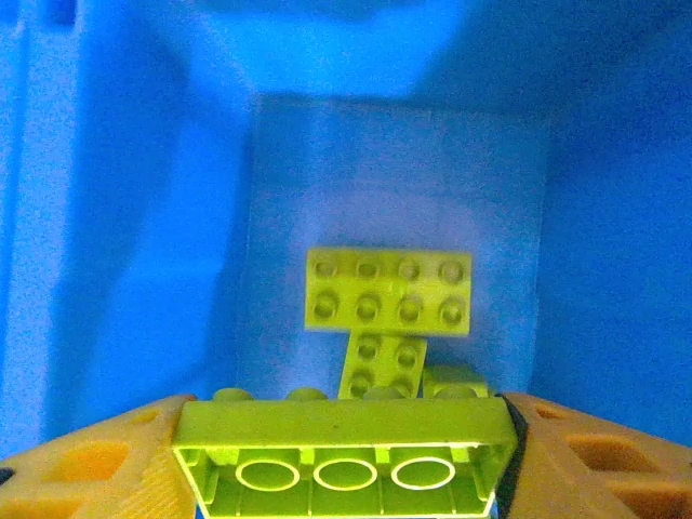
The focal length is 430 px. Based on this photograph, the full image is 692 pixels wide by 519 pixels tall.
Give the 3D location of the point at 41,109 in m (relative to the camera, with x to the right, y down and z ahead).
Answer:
(-0.062, -0.031, 0.087)

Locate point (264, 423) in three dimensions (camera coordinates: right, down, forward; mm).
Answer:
(-14, 31, 80)

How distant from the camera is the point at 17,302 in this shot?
0.087m

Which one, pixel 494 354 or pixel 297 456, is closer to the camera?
pixel 297 456

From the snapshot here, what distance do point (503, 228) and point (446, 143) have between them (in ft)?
0.144

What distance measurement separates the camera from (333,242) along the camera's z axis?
7.30 inches

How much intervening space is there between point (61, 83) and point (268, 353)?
0.128 meters

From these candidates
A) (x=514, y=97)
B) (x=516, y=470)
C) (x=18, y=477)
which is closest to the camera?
(x=18, y=477)

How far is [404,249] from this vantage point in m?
0.183

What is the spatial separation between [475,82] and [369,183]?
0.186 ft

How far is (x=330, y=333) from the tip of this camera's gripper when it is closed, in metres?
0.092

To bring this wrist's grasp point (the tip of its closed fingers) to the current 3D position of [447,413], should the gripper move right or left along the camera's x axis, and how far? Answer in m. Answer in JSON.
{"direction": "right", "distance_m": 0.019}

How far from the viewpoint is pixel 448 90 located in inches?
6.35

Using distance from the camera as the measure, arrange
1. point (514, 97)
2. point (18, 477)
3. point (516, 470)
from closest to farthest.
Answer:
point (18, 477) < point (516, 470) < point (514, 97)

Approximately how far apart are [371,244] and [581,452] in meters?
0.124

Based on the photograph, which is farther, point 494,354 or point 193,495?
point 494,354

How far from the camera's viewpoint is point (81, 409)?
9.9 cm

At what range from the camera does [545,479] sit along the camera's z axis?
2.81 inches

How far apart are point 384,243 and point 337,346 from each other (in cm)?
4.9

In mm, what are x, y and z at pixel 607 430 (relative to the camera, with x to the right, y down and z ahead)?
(46, 29, 72)

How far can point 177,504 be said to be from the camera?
8.3cm

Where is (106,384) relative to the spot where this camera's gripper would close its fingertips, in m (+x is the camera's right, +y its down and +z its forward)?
(-0.061, -0.004, 0.015)

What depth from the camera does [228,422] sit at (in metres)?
0.080

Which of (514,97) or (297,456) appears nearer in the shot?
(297,456)

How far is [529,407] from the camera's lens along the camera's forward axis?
3.23 inches

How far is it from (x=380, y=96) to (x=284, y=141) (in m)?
0.044

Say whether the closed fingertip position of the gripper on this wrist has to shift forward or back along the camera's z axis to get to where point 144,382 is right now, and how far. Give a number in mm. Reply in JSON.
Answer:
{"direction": "forward", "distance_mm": 30}
